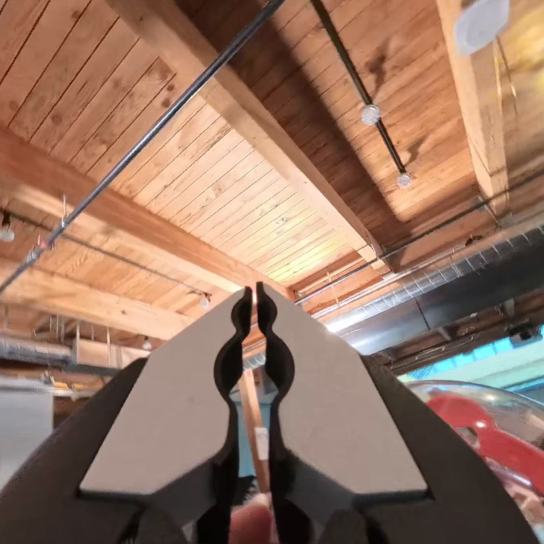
Query: As seen in the photo, which lies farther from the camera: point (80, 415) or point (137, 128)?
Result: point (137, 128)
Query: I want to know how far point (425, 267) is from the camera.
Result: approximately 3.92 meters
Query: How far off is point (329, 111) from point (257, 11)?
Result: approximately 0.84 meters
Query: Need the closer of point (329, 111) and point (186, 363) to the camera.
Result: point (186, 363)
Query: What's the distance to point (326, 246) from the camera position?
Result: approximately 4.25 meters
